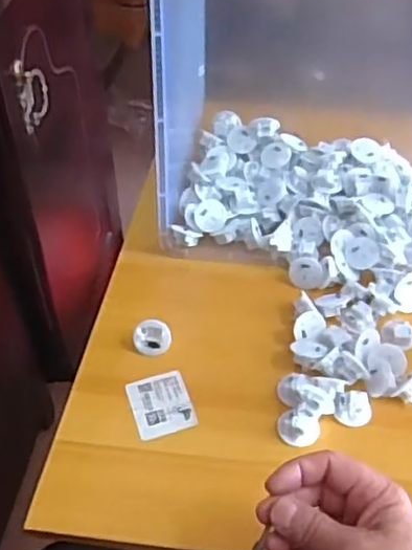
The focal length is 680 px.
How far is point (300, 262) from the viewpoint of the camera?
662mm

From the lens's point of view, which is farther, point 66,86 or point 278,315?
point 66,86

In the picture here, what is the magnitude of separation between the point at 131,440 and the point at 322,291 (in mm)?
234

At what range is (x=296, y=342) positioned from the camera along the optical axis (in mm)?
600

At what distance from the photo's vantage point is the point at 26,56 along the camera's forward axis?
2.546 feet

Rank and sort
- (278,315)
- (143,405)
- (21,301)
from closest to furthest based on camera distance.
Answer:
1. (143,405)
2. (278,315)
3. (21,301)

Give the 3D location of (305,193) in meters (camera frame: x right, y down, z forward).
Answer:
(0.103, -0.084, 0.697)

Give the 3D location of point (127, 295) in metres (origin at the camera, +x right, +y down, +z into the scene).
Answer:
(-0.076, 0.020, 0.660)

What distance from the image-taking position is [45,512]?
51.4 centimetres

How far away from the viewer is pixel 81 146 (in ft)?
3.39

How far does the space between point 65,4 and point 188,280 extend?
0.45 meters

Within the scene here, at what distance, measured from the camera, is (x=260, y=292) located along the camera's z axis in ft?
2.17

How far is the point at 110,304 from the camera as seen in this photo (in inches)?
25.71

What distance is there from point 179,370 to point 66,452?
0.389ft

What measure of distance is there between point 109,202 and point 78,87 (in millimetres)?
259

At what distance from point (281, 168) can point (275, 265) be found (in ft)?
0.37

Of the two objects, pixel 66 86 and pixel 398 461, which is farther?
pixel 66 86

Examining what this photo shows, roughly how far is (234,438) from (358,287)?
187 millimetres

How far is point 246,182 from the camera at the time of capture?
71.1 cm

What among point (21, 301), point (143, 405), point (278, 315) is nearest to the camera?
point (143, 405)

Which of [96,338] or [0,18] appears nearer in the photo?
[96,338]

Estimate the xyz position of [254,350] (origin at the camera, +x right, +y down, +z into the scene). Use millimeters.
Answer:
(45, 69, 620)

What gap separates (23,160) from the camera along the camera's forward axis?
31.15 inches
